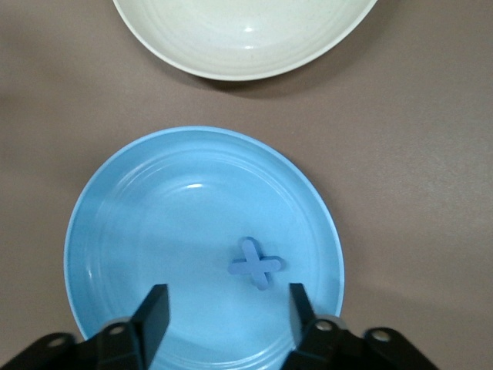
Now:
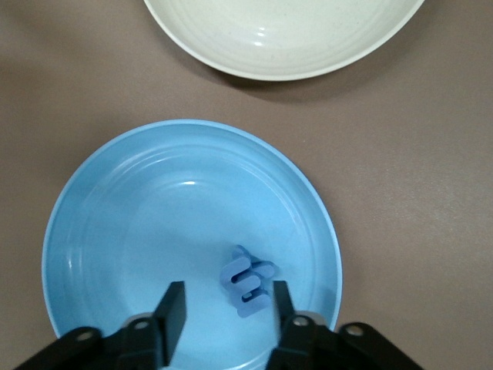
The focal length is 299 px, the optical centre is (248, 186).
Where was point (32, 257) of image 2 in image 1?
[57, 273]
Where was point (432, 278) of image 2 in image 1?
[434, 249]
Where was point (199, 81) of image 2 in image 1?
[187, 89]
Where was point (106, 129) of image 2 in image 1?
[108, 146]
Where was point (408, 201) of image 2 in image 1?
[401, 177]
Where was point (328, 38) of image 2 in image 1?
[303, 30]
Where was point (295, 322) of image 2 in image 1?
on the gripper
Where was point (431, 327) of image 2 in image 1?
[439, 297]
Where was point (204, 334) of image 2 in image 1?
[221, 327]
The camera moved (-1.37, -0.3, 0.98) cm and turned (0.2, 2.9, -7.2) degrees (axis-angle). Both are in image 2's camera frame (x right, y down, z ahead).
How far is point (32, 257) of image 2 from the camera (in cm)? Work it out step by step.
Same point in image 1: (57, 273)
Lens distortion: small
Without the rotation = (57, 273) rotated by (-0.2, -2.9, 7.2) degrees = (25, 251)
Shift in x = 25 - 32 = -7 px, too small to triangulate
Depth by eye ≈ 25.0 cm
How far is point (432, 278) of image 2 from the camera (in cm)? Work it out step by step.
Same point in image 1: (434, 249)
Lens distortion: small
Without the rotation = (434, 249) rotated by (-0.2, -2.9, 7.2) degrees = (405, 270)
Shift in x = 405 - 432 = -27 px
Pixels from centre = 405 - 248 = 157 px
Depth = (focal length · move right - pixels from centre · move ahead) / shift = (299 · (-1.37) - 157 · 0.98) / (-27) = (-409.63 - 153.86) / (-27) = -563.49 / (-27) = 20.9 cm
